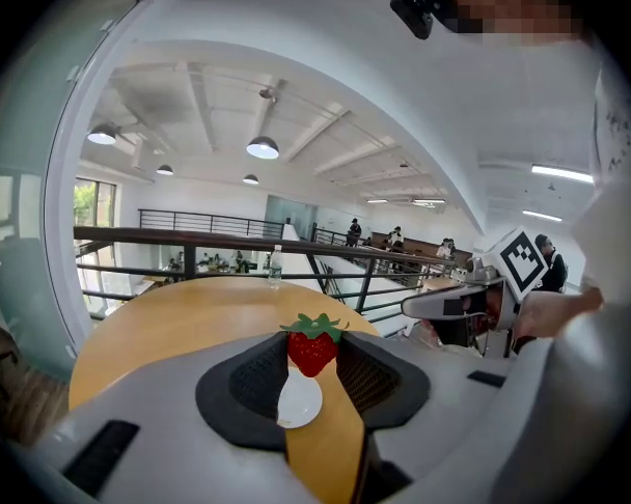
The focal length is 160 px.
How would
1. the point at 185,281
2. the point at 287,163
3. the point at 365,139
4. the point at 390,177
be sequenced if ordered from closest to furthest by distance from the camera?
the point at 185,281
the point at 365,139
the point at 390,177
the point at 287,163

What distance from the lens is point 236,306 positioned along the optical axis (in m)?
0.562

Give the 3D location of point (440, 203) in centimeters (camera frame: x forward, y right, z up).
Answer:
(508.3, 488.4, 189.3)

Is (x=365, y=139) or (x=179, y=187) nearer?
(x=365, y=139)

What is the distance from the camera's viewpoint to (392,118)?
1.030m

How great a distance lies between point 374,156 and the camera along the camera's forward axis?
163.25 inches

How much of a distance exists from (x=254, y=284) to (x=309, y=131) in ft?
14.869

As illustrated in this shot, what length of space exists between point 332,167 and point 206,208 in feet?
16.192

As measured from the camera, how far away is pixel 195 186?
4.555m

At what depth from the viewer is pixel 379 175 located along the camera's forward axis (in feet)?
16.913

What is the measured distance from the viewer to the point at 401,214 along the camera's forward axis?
630.8cm

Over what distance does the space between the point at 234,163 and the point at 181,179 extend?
2.047 m

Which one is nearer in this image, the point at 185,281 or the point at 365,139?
the point at 185,281

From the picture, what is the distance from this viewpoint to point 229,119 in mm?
3070

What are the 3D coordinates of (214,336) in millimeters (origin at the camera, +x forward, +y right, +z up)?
(380, -300, -253)

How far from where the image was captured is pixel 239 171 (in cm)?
517.9

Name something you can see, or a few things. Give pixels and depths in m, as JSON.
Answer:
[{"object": "strawberry", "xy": [310, 348], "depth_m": 0.097}]

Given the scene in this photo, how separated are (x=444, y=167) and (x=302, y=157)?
493.9cm
